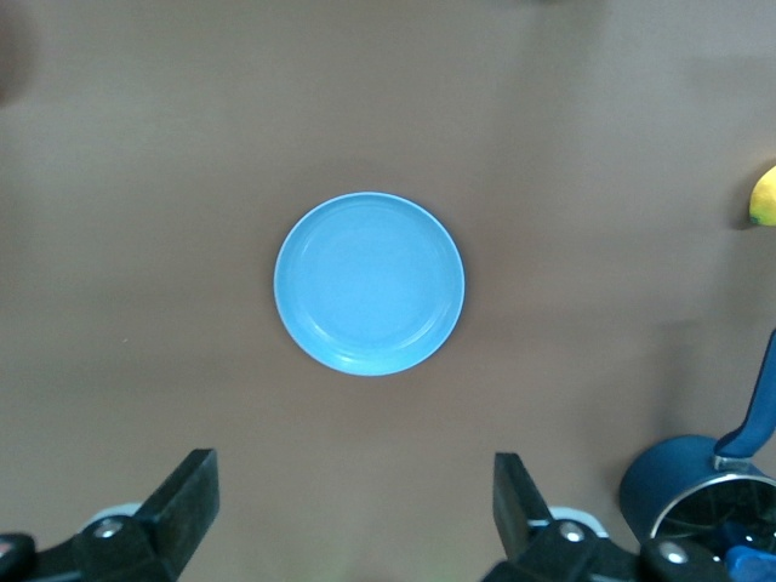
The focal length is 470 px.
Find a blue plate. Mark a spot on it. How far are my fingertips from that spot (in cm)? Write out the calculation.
Where the fingertips would meet: pixel (360, 463), depth ≈ 16.4 cm
Blue plate: pixel (370, 267), depth ≈ 49.9 cm
Ahead = object depth - fingertip depth = 49.9 - 16.4 = 33.5 cm
Right of the fingertips ≈ -1.1 cm
Down from the fingertips ≈ -8.7 cm
Total distance = √(ahead² + right² + down²) = √(33.5² + (-1.1)² + (-8.7)²) = 34.6 cm
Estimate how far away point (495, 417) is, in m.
0.553
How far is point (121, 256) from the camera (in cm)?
50.4
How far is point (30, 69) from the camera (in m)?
0.455
